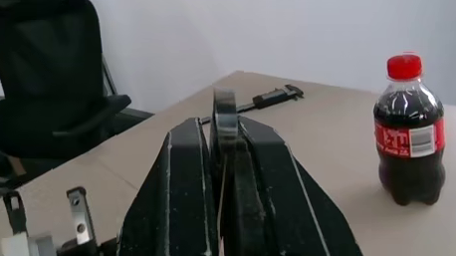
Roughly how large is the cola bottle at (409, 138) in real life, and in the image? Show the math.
Physical size ~ 14.5 cm
Edge pixels: (406, 54), (412, 200)
Apparent size = sqrt((412 - 406)**2 + (200 - 54)**2) = 146 px
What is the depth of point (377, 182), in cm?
44.1
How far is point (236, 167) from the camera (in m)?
0.071
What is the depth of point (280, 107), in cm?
67.3
